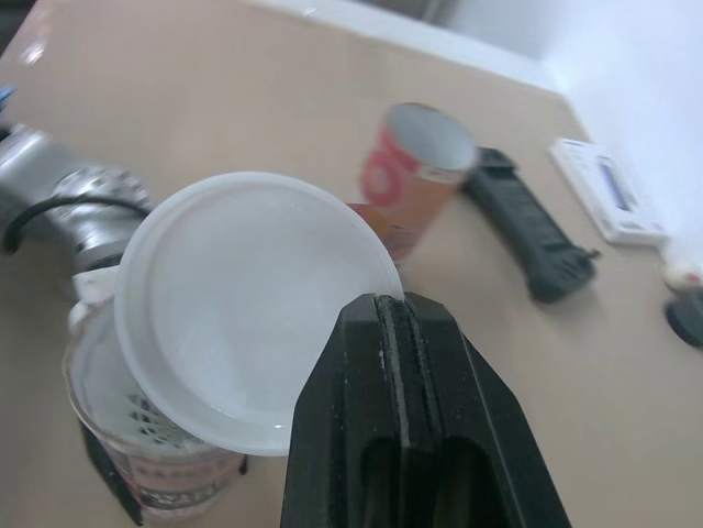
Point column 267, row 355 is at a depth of 114 millimeters.
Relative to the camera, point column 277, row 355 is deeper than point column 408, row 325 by 39 millimeters.
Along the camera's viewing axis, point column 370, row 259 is 108 millimeters out.
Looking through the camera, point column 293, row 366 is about 115 millimeters away.
